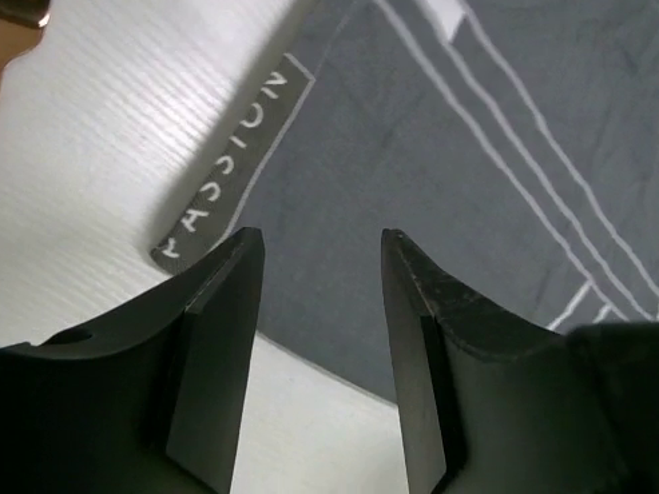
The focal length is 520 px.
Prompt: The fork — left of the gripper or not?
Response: Yep

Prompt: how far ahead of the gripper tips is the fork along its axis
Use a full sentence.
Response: Looking down the gripper's axis, the fingertips are behind the fork by 62 mm.

